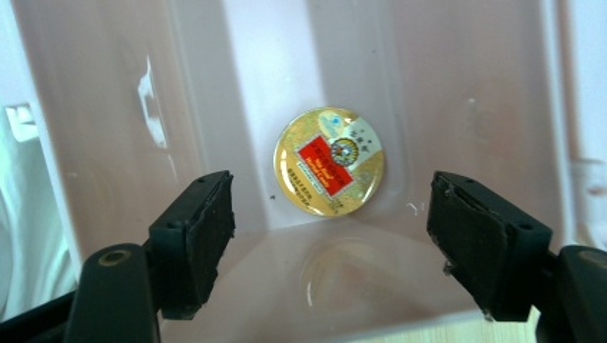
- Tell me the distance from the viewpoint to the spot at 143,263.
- 6.2cm
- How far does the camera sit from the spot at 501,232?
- 7.0cm
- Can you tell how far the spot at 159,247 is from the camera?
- 6.8cm
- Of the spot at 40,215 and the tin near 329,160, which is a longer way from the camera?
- the spot at 40,215
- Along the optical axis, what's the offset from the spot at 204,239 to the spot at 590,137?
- 14.7cm
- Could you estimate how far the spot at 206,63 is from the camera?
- 21.1cm
